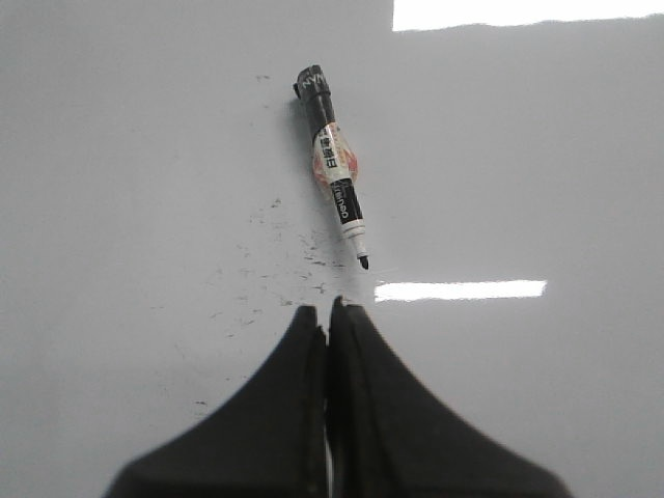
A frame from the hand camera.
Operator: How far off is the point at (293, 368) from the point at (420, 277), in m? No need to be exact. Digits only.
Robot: 0.25
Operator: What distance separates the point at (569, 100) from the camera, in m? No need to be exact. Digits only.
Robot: 0.35
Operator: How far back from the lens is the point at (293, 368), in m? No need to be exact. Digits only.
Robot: 0.09
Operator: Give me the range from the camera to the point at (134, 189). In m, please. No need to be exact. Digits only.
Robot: 0.35
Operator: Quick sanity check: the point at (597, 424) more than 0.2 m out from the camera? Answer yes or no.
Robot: Yes
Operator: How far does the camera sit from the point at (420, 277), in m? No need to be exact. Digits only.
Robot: 0.33
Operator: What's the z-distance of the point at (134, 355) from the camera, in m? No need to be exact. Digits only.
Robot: 0.33
